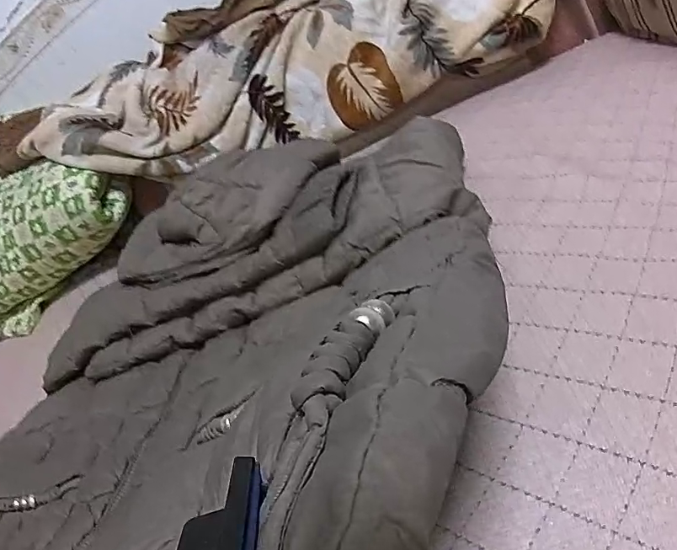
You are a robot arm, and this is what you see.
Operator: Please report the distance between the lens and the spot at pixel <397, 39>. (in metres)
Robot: about 0.668 m
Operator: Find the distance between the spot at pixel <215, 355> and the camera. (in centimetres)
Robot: about 40.2 cm
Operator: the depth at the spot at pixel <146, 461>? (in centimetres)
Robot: about 32.6 cm
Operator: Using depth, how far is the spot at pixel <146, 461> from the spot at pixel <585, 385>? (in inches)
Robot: about 11.2 in
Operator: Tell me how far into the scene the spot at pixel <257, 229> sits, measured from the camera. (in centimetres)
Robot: about 44.5 cm
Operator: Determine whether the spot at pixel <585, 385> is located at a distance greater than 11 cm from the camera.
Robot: yes
